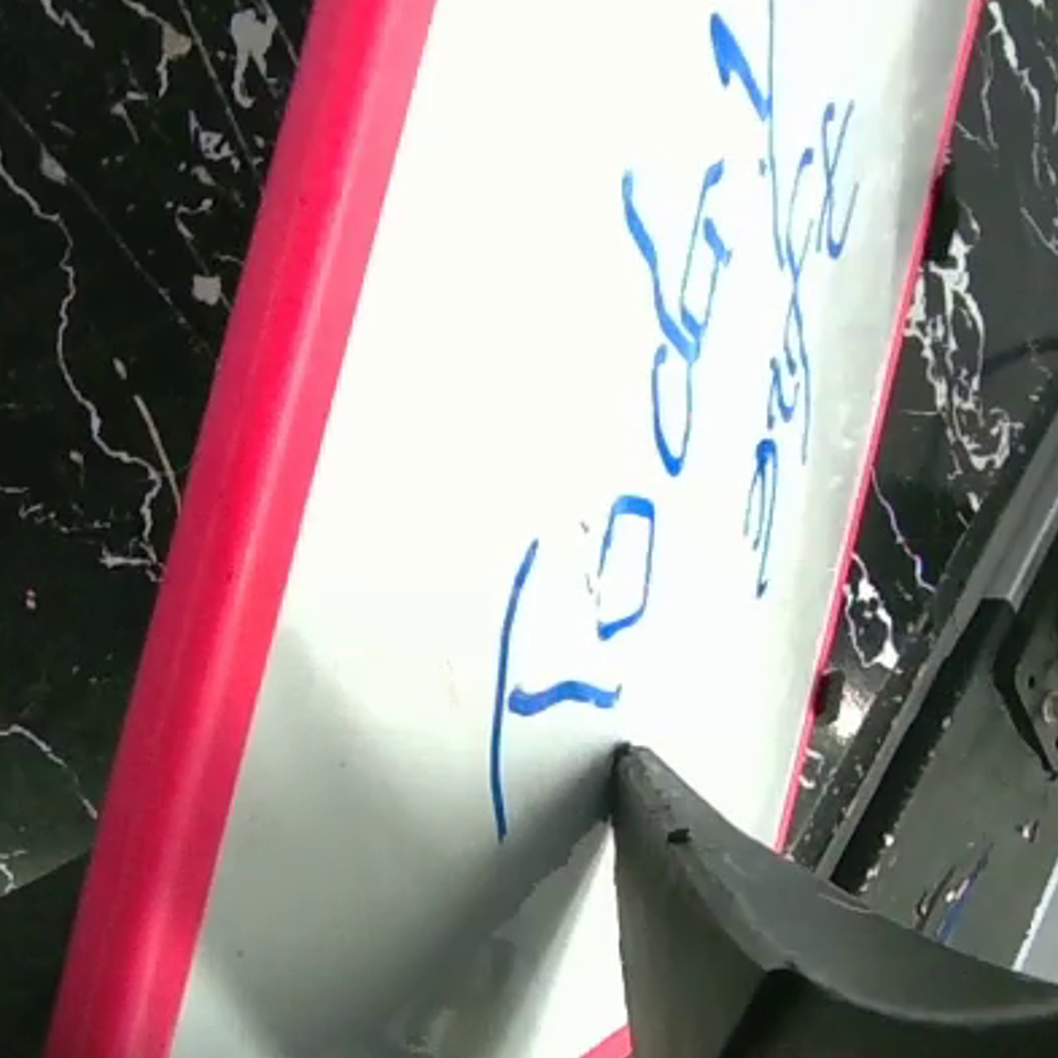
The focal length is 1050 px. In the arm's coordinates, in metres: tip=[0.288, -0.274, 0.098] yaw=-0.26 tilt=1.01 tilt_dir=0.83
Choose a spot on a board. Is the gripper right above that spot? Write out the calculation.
Board: at (553, 372)
Going straight down, the gripper lands at: (439, 773)
Error right in the image: about -0.015 m (measured in the arm's xy plane; from this camera angle, the point appears right of the landing spot)
Error up in the image: about 0.048 m
Image right, in the arm's axes = (cos(yaw), sin(yaw)) = (cos(-0.26), sin(-0.26)) = (0.966, -0.257)
Image up, in the arm's axes = (-sin(yaw), cos(yaw)) = (0.257, 0.966)
Move = error right * image right + error up * image up = -0.015 * (0.966, -0.257) + 0.048 * (0.257, 0.966) = (-0.002, 0.050) m
Target = tip + move = (0.288, -0.274) + (-0.002, 0.050) = (0.286, -0.224) m
Length of the move = sqrt((-0.002)^2 + 0.050^2) = 0.050 m
Lined up (within 0.02 m)? 0.050 >= 0.02, so no
